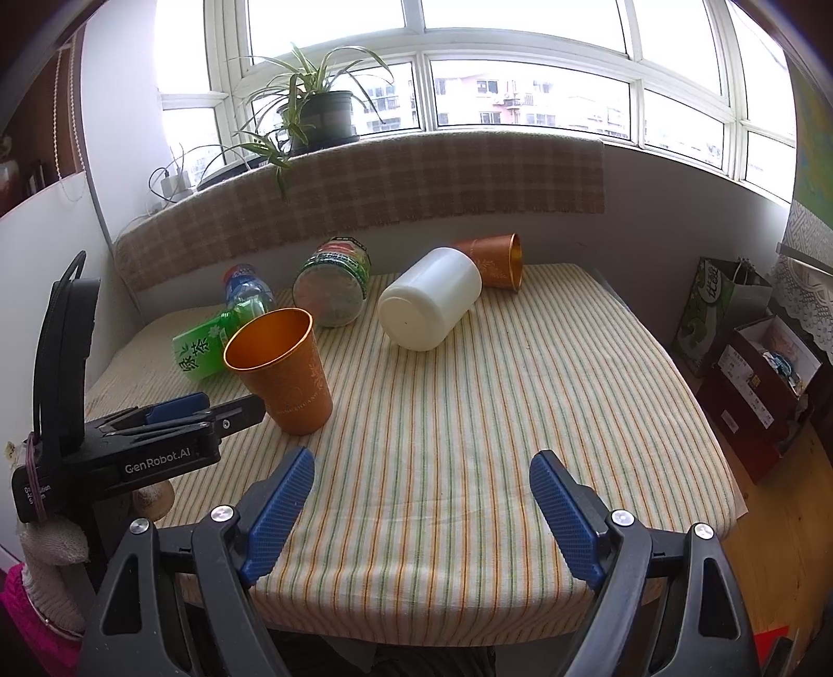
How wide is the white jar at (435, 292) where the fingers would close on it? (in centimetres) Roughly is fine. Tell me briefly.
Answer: The white jar at (435, 292) is roughly 7 centimetres across.
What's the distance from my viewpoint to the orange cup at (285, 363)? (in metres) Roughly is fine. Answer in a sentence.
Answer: Seen from the camera, the orange cup at (285, 363) lies at a depth of 0.20 metres.
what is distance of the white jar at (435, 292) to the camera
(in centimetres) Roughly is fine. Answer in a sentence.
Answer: Looking through the camera, the white jar at (435, 292) is about 28 centimetres away.
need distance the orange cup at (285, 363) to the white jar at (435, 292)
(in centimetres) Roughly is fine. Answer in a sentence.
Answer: The distance of the orange cup at (285, 363) from the white jar at (435, 292) is about 15 centimetres.
